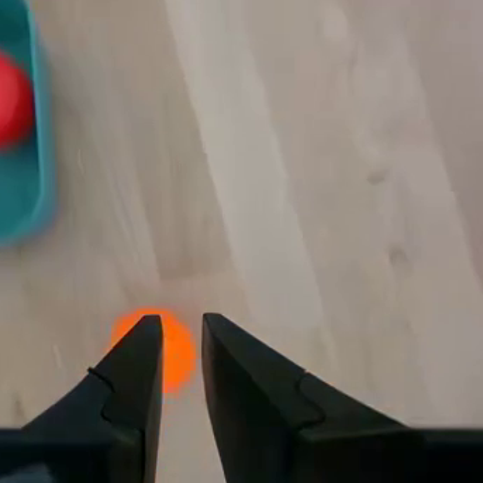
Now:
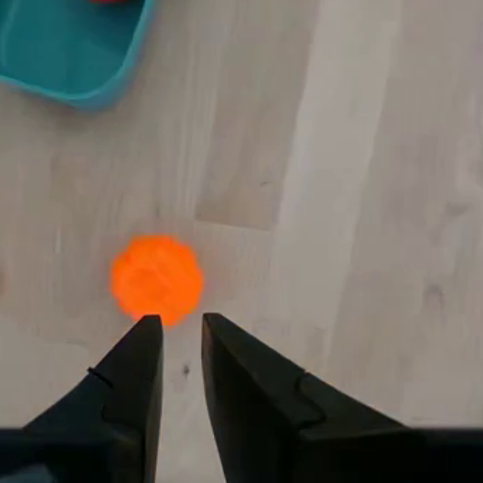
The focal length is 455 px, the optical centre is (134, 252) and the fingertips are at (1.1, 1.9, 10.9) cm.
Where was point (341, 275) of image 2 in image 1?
[309, 276]
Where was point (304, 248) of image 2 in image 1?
[267, 267]
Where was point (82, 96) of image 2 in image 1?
[24, 226]
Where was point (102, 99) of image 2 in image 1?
[38, 225]
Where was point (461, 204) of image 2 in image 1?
[380, 172]
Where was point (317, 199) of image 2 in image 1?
[257, 221]
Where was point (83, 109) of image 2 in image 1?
[30, 238]
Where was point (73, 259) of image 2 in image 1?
[76, 363]
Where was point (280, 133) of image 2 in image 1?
[201, 183]
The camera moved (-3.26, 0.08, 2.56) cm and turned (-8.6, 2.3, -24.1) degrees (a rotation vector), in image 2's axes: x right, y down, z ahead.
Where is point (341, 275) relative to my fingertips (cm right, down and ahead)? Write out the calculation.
Same point in image 1: (309, 276)
Lens distortion: small
Corrected for the turn = (309, 276) rotated by (8.6, -2.3, 24.1) degrees = (277, 274)
Parallax in x = 277 − 341 = -64 px
Pixels from centre = 277 − 134 = 143 px
Depth = (focal length × move right − pixels from centre × move ahead) ÷ parallax = (455 × (-3.26) − 143 × 2.56) ÷ (-64) = (-1483.3 − 366.08) ÷ (-64) = -1849.38 ÷ (-64) = 28.9 cm
Right of the camera = (x − centre x) × depth ÷ focal length = (341 − 134) × 28.9 ÷ 455 = 13.1 cm
Down from the camera = (y − centre y) × depth ÷ focal length = (275 − 252) × 28.9 ÷ 455 = 1.5 cm
From the fingertips = (right, down, depth) − fingertips = (13.1, 1.5, 28.9) − (1.1, 1.9, 10.9) = (12.0, -0.4, 18.0) cm
Between the fingers? no
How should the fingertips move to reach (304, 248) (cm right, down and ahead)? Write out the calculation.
Same point in image 1: (267, 267)
Lens distortion: small
Corrected for the turn = (267, 267) rotated by (8.6, -2.3, 24.1) degrees = (244, 249)
Parallax in x = 244 − 304 = -60 px
Pixels from centre = 244 − 134 = 110 px
Depth = (focal length × move right − pixels from centre × move ahead) ÷ parallax = (455 × (-3.26) − 110 × 2.56) ÷ (-60) = (-1483.3 − 281.6) ÷ (-60) = -1764.9 ÷ (-60) = 29.4 cm
Right of the camera = (x − centre x) × depth ÷ focal length = (304 − 134) × 29.4 ÷ 455 = 11.0 cm
Down from the camera = (y − centre y) × depth ÷ focal length = (248 − 252) × 29.4 ÷ 455 = -0.3 cm
From the fingertips = (right, down, depth) − fingertips = (11.0, -0.3, 29.4) − (1.1, 1.9, 10.9) = (9.9, -2.2, 18.5) cm
Between the fingers? no
